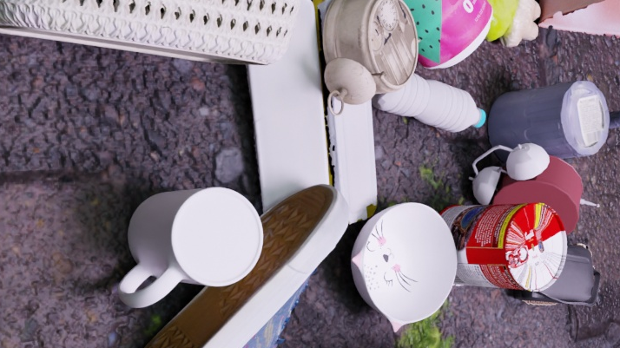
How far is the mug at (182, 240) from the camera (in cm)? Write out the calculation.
Opposite edges: (127, 244), (262, 244)
Physical size ≈ 10.4 cm
Size in pixels = 262 - 127 = 135 px
Focal length ≈ 800 px
Distance = focal length * physical size / size in pixels = 800 * 10.4 / 135 = 61.6 cm
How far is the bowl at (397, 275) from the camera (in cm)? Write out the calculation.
Opposite edges: (398, 203), (398, 330)
Physical size ≈ 12.3 cm
Size in pixels = 330 - 203 = 127 px
Distance = focal length * physical size / size in pixels = 800 * 12.3 / 127 = 77.5 cm
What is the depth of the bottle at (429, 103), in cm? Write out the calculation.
Opposite edges: (381, 94), (481, 126)
Physical size ≈ 10.5 cm
Size in pixels = sqrt((481 - 381)^2 + (126 - 94)^2) = 105 px
Distance = focal length * physical size / size in pixels = 800 * 10.5 / 105 = 80.0 cm
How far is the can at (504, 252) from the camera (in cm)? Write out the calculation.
Opposite edges: (455, 247), (567, 247)
Physical size ≈ 11.4 cm
Size in pixels = 567 - 455 = 112 px
Distance = focal length * physical size / size in pixels = 800 * 11.4 / 112 = 81.4 cm
